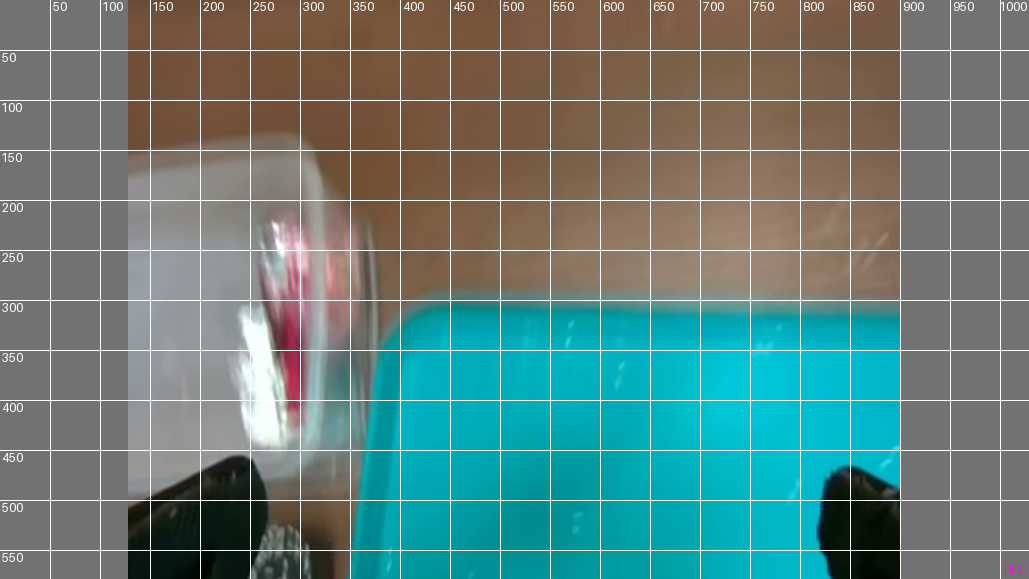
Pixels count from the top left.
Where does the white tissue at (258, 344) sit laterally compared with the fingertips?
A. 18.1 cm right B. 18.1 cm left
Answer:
B. 18.1 cm left
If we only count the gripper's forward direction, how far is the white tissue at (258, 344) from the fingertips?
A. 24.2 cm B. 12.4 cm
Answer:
A. 24.2 cm
